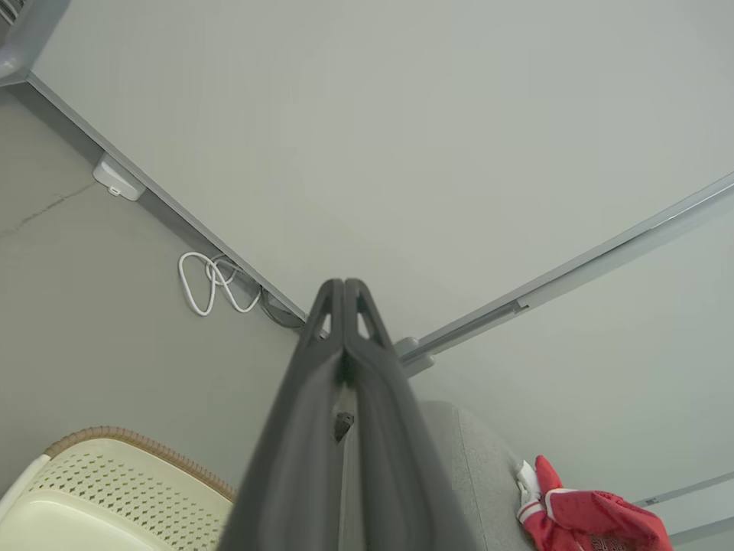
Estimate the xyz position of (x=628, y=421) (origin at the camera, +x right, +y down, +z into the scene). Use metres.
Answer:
(0.774, 0.432, 1.111)

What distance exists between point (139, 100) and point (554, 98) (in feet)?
2.366

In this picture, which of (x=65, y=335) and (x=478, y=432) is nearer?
(x=65, y=335)

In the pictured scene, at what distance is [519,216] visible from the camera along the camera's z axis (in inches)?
29.48

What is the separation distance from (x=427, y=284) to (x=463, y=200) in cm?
21.0

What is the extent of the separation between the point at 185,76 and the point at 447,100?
0.449 m

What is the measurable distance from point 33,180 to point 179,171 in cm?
23.6

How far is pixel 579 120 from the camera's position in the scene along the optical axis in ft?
2.104

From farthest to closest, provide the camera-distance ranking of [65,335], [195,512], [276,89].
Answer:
[276,89] > [65,335] > [195,512]

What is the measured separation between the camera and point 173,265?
752mm

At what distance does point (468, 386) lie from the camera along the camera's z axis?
104.6 cm

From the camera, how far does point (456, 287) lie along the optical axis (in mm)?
853

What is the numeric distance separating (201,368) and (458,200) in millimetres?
583

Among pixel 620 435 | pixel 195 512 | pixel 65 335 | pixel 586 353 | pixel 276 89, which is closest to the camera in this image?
pixel 195 512

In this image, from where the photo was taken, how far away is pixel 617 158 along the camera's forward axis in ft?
2.229

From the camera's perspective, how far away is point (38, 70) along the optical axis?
1.960 feet

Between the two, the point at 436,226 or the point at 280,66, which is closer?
the point at 280,66

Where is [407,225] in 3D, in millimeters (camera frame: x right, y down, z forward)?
(84, -103, 765)

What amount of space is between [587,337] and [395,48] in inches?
31.25

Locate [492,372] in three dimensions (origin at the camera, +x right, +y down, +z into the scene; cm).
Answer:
(33.8, 25.8, 100.9)

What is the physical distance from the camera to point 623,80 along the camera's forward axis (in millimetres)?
604

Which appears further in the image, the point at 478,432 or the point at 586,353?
the point at 586,353

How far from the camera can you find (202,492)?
431 millimetres
